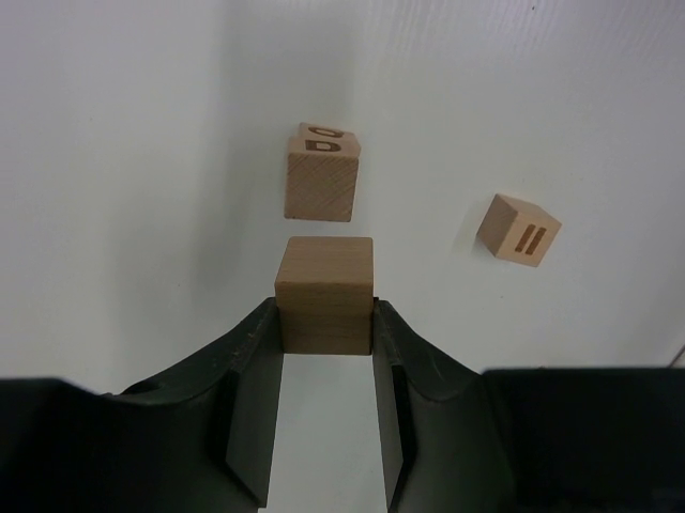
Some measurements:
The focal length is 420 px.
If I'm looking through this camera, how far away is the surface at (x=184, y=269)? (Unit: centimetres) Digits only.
25.8
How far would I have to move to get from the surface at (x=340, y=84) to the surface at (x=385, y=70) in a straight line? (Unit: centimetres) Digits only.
2.4
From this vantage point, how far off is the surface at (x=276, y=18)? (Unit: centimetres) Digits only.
19.7
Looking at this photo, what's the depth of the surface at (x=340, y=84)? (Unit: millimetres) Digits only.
215
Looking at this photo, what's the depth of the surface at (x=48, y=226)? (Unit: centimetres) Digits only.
23.5
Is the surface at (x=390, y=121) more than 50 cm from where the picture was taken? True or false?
False
